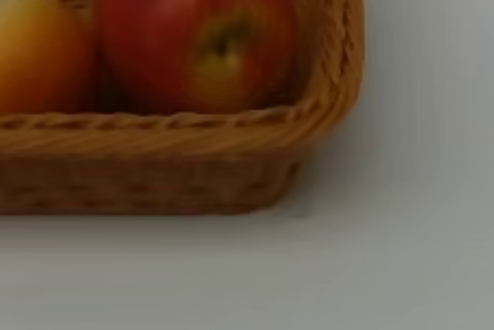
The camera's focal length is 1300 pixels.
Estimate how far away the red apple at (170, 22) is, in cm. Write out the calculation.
Physical size ≈ 8.2 cm
Edge pixels: (100, 22), (296, 22)
Apparent size = 296 - 100 = 196 px
Distance from the camera = focal length × physical size / apparent size = 1300 × 8.2 / 196 = 54.4 cm
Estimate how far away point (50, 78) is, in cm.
52.9
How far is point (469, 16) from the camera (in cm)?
66.0
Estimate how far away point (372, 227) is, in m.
0.555
